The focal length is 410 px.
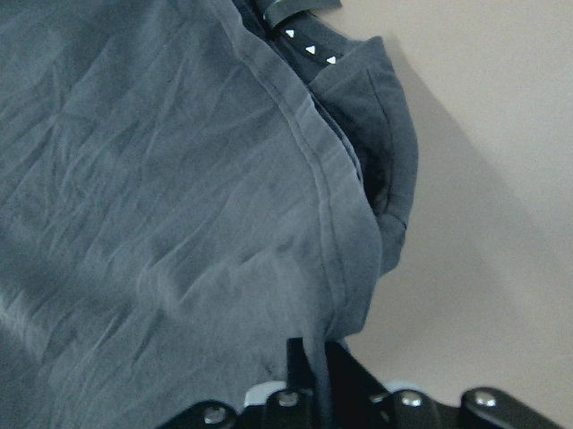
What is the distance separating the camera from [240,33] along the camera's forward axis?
29.3 cm

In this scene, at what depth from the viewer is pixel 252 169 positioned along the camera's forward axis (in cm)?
28.2

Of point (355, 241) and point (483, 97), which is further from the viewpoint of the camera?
point (483, 97)

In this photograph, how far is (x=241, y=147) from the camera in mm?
293

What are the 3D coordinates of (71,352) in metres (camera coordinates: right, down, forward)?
(-0.154, 0.100, 0.294)

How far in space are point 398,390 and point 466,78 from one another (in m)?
0.22

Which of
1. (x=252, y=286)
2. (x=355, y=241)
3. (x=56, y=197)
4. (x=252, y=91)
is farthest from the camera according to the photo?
(x=56, y=197)

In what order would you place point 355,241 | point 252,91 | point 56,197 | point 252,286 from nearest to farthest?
point 355,241, point 252,286, point 252,91, point 56,197

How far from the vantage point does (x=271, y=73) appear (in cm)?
27.9

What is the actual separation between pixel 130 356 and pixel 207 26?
244mm

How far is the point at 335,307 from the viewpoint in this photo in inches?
6.28

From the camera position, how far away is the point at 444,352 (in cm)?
24.4

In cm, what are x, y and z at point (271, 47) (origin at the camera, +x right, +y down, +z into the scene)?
(-1.1, -11.8, 29.4)

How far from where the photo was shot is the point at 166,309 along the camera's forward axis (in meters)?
0.28

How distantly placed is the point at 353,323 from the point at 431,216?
11.8cm

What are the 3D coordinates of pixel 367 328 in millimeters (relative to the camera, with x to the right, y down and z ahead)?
(50, 72, 258)

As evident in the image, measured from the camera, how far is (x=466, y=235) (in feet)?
0.80

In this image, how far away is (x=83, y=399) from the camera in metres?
0.28

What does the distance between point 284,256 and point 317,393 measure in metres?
0.11

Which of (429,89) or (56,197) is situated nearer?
(429,89)

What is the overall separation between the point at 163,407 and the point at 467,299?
0.641 ft

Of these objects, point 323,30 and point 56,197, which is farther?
point 56,197

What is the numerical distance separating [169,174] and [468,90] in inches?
8.36
